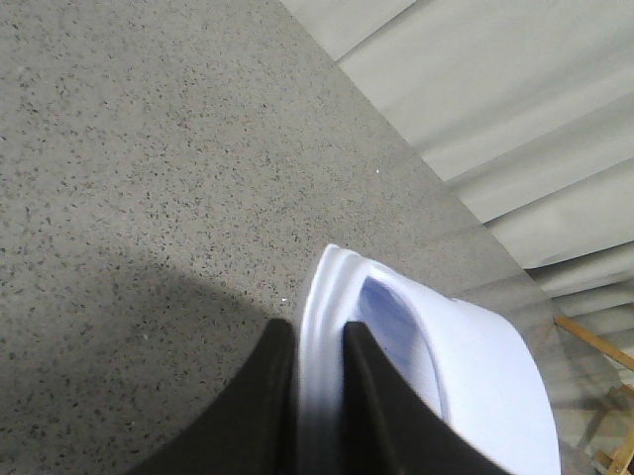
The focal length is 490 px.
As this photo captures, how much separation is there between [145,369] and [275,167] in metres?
0.192

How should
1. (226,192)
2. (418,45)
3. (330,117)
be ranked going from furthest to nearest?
(418,45), (330,117), (226,192)

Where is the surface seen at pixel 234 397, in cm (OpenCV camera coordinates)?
(-1.4, 2.9, 8.0)

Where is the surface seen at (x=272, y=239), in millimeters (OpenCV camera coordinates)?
(-32, 16, 352)

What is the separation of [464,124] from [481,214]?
19.2 cm

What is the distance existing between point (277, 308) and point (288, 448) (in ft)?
0.759

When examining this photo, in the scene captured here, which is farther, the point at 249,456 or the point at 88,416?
the point at 88,416

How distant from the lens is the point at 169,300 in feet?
0.865

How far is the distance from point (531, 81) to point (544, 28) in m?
0.065

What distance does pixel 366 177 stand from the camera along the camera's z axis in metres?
0.509

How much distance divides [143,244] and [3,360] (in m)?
0.086

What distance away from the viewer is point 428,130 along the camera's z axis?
64.4 cm

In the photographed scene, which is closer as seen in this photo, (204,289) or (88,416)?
(88,416)

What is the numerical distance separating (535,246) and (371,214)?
46.8cm

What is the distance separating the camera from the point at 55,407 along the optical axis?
0.663 feet

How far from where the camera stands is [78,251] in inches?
9.19

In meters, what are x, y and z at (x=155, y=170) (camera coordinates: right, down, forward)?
(-0.095, -0.028, 0.288)

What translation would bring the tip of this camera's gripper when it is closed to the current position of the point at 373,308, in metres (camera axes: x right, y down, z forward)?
(0.017, -0.007, 0.027)

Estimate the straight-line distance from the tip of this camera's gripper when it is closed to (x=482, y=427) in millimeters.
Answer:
51

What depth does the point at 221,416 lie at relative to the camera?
7.4cm

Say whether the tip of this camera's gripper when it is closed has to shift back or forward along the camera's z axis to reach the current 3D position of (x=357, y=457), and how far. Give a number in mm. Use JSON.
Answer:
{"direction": "back", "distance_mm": 31}

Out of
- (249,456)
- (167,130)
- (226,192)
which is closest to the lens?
(249,456)

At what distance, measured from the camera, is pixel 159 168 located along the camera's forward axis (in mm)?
291

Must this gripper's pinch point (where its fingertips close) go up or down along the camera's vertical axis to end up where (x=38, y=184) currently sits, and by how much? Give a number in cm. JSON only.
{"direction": "up", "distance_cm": 4.9}

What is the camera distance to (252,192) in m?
0.351

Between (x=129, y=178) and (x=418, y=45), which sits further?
(x=418, y=45)

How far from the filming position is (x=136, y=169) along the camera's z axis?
0.908 ft
